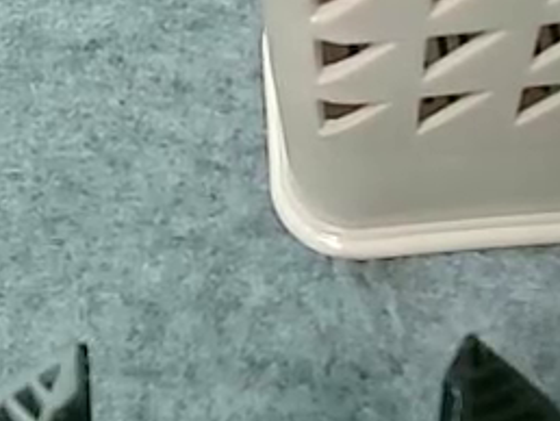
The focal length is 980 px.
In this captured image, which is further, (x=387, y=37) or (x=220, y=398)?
(x=220, y=398)

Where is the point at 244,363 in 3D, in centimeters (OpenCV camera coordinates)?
(-0.7, 2.9, 18.5)

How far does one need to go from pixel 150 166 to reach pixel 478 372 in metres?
0.105

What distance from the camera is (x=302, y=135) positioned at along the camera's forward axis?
0.164 metres

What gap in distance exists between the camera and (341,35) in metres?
0.136

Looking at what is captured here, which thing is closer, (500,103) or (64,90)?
(500,103)

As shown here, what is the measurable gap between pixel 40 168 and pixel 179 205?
3.3cm

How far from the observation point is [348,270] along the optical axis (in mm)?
192

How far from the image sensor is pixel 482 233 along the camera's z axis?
0.186m

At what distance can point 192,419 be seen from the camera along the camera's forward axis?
18.1 cm

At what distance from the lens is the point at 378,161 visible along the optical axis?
0.166 m

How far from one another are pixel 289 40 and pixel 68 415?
6.2cm

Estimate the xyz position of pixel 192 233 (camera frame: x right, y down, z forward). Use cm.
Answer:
(-1.8, 0.5, 19.9)

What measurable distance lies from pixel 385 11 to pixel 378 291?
0.236 feet

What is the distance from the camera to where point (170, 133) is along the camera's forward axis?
0.210 meters

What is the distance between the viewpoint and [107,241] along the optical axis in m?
0.199

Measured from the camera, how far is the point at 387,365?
183 mm

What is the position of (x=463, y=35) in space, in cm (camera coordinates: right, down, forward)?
(2.5, -2.4, 13.8)

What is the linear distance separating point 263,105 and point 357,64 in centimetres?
7.1

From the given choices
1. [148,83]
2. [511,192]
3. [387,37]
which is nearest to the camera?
[387,37]

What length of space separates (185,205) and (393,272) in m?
0.045

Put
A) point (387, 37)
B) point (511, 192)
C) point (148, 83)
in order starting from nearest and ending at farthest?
point (387, 37), point (511, 192), point (148, 83)
